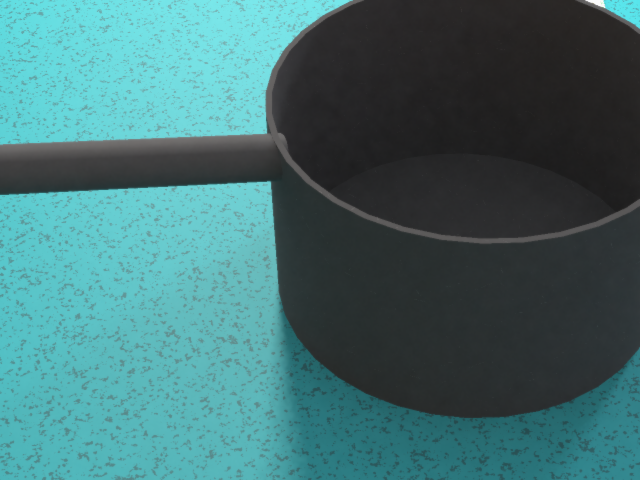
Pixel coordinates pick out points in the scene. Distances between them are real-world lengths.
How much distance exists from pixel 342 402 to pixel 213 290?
101 millimetres

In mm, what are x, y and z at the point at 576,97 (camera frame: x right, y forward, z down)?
(135, 840, -75)

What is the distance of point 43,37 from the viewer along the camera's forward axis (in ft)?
3.227

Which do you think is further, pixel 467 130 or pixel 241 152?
pixel 467 130

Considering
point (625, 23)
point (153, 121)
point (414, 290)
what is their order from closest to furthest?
point (414, 290) < point (625, 23) < point (153, 121)

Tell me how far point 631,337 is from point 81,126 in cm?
34.3

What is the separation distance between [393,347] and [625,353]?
119 mm

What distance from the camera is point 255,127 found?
0.917 metres

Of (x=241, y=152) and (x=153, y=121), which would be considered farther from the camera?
(x=153, y=121)

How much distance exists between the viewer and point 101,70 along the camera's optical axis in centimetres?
95.8

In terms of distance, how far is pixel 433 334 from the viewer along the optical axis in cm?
71.8

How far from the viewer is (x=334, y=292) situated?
734 mm

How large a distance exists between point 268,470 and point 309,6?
1.223 ft

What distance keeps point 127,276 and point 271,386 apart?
108mm

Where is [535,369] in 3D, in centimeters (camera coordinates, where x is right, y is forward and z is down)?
(9.9, 73.4, 5.9)

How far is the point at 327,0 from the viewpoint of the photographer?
101.0cm

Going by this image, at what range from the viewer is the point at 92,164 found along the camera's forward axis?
696mm

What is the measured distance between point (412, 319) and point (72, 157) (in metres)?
0.166

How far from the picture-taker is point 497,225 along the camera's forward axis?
84.7 cm

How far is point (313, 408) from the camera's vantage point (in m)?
0.759

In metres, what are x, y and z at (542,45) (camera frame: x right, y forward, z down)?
(0.116, 0.832, -0.101)

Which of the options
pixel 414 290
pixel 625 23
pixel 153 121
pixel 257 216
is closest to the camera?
pixel 414 290

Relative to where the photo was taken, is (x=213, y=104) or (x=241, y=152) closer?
(x=241, y=152)
